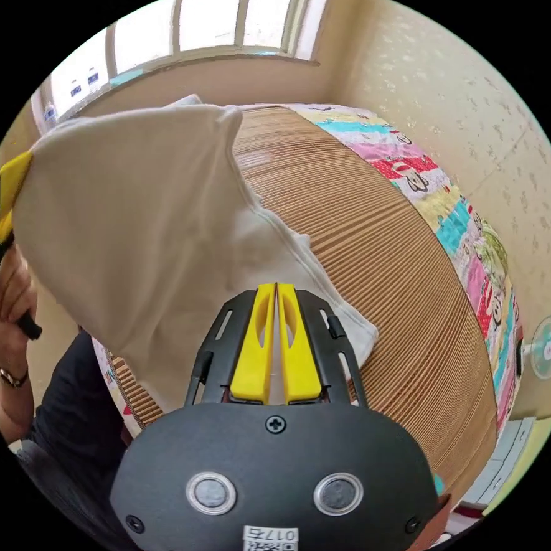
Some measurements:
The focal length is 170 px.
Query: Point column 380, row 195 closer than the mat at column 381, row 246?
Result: Nope.
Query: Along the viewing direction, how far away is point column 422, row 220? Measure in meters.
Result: Roughly 0.467 m from the viewpoint.
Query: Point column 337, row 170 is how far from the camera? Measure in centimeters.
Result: That's 48.9 cm.
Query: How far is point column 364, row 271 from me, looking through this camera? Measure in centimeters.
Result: 35.2 cm.
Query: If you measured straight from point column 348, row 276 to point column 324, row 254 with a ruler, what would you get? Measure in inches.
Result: Best guess: 2.7 in.
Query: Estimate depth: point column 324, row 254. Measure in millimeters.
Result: Maybe 355 mm.
